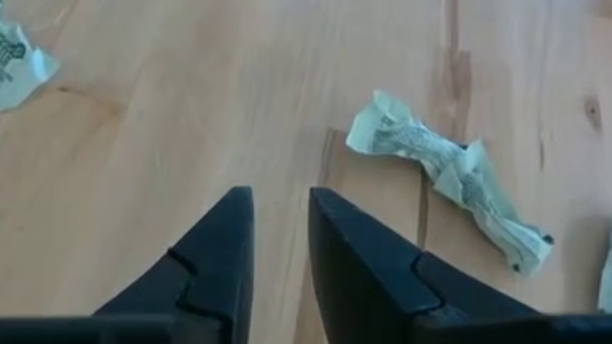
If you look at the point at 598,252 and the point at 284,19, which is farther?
the point at 284,19

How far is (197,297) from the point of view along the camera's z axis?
62 millimetres

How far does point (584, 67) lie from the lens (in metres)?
0.28

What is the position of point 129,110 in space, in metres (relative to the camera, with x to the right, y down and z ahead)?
(-0.077, -0.027, 0.216)

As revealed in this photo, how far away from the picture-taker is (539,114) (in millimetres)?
260

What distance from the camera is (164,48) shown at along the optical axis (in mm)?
234

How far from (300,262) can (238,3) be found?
0.13 m

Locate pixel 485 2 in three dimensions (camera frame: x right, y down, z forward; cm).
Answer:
(9.7, -9.3, 28.8)

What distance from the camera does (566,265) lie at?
0.747ft

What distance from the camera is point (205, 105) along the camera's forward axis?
0.23 meters

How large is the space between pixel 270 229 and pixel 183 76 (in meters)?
0.08

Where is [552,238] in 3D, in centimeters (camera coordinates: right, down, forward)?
(10.1, 2.7, 23.1)

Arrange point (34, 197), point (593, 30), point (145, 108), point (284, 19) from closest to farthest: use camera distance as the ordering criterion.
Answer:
point (34, 197) → point (145, 108) → point (284, 19) → point (593, 30)

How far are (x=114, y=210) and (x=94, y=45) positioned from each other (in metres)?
0.08

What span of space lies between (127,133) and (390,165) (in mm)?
114

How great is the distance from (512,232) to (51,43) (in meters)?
0.21

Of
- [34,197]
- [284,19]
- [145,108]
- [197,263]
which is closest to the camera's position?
[197,263]

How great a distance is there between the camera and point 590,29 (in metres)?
0.29

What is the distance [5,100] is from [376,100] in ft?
0.52

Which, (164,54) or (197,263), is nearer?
(197,263)

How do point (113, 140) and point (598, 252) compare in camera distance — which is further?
point (598, 252)

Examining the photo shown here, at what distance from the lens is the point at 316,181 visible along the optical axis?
0.725 ft

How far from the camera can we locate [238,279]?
6.8 centimetres
